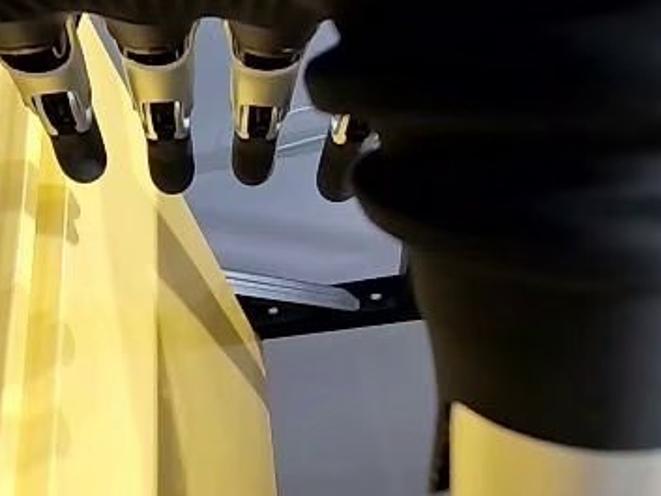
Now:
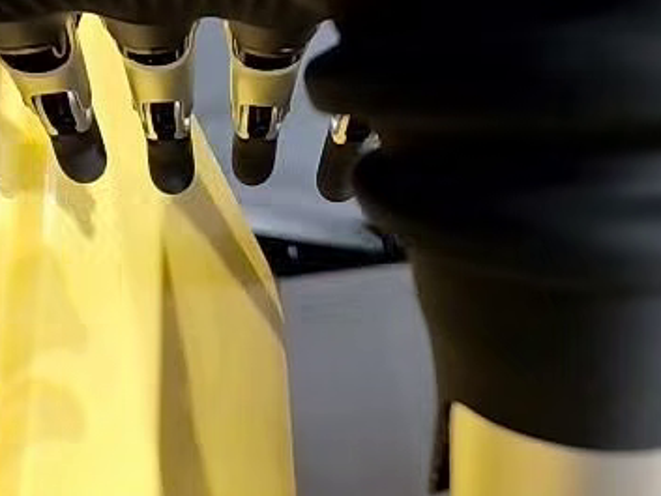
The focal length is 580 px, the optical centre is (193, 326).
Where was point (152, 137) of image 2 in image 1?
on the gripper
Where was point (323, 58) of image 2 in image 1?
on the gripper
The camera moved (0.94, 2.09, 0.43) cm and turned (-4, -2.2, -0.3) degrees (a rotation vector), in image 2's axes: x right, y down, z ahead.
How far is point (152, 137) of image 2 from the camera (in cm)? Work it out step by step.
In image 1: it moves with the camera, so can't triangulate
Depth ≈ 16.2 cm
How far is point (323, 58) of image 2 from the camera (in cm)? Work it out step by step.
In image 1: it moves with the camera, so can't triangulate
Depth ≈ 6.2 cm
